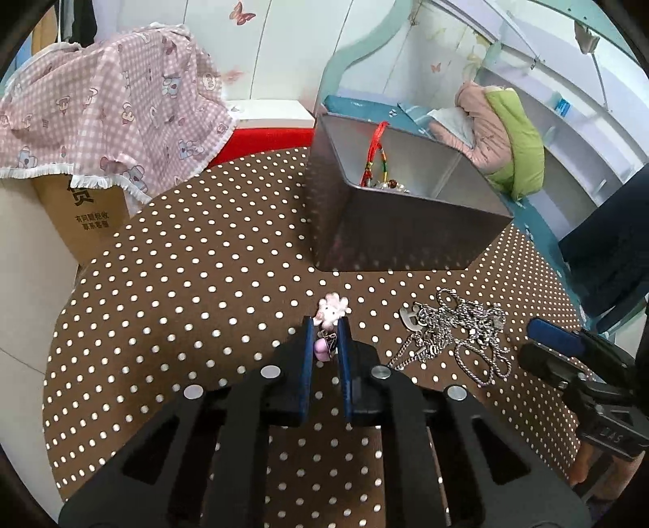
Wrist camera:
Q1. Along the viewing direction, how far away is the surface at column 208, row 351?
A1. 11.3 centimetres

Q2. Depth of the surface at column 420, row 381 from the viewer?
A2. 12.9 centimetres

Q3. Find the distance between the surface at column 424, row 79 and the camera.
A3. 120.9 centimetres

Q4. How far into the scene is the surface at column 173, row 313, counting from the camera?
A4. 11.9 centimetres

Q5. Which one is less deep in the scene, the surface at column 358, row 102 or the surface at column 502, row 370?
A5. The surface at column 502, row 370

